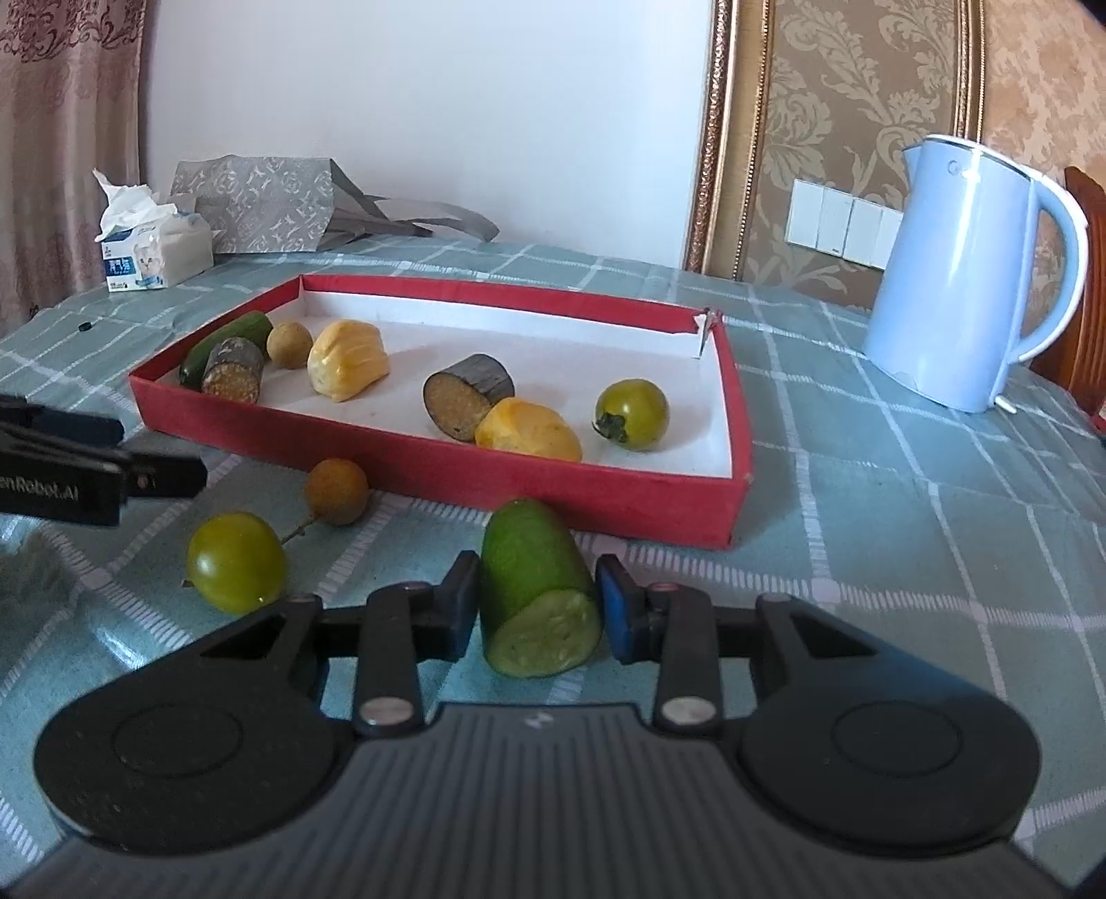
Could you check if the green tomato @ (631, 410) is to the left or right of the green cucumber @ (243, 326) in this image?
right
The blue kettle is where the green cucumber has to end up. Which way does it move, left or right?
right
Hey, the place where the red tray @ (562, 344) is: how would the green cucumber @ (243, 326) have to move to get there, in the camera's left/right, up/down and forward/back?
right by 20.3 cm, down by 0.8 cm, forward by 6.1 cm
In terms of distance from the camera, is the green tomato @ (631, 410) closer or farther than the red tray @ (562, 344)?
closer
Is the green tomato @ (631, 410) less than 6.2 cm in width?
yes
